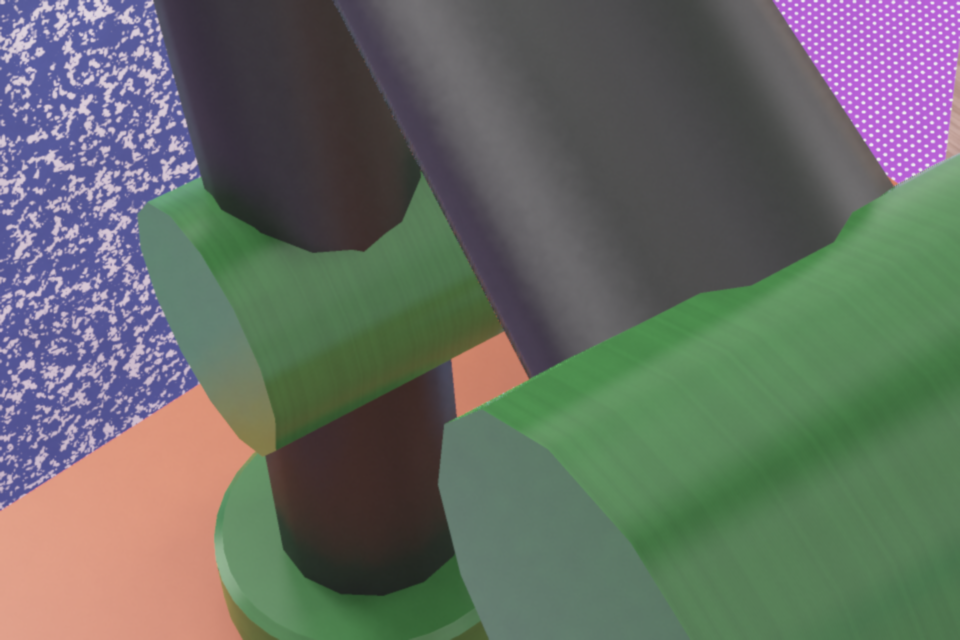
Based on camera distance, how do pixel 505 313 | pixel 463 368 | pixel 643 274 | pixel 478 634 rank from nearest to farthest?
pixel 643 274 → pixel 505 313 → pixel 478 634 → pixel 463 368

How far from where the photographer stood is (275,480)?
959mm

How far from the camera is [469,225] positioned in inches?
18.32

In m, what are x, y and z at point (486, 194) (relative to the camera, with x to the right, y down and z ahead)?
(0.001, -0.023, 0.456)

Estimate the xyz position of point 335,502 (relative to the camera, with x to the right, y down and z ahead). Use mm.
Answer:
(-56, 70, 939)

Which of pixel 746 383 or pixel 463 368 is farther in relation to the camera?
pixel 463 368

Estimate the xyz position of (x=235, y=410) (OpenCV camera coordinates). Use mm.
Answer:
(-89, 33, 892)

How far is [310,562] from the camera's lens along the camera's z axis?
0.980 m

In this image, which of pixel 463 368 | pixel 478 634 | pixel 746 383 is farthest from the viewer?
pixel 463 368

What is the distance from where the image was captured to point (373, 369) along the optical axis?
33.88 inches

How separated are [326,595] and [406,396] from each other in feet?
0.400

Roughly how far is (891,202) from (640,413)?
7.1 cm

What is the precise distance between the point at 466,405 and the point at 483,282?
62.5cm

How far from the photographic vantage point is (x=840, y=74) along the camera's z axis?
2.281 metres

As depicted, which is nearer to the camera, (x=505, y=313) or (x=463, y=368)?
(x=505, y=313)

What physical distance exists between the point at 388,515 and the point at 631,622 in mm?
562

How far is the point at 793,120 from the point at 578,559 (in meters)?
0.097

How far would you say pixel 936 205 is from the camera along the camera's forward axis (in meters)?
0.424

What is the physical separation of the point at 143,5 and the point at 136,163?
0.117m

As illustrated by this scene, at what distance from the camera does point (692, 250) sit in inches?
16.70

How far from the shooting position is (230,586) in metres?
0.993

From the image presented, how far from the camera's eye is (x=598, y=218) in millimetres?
434
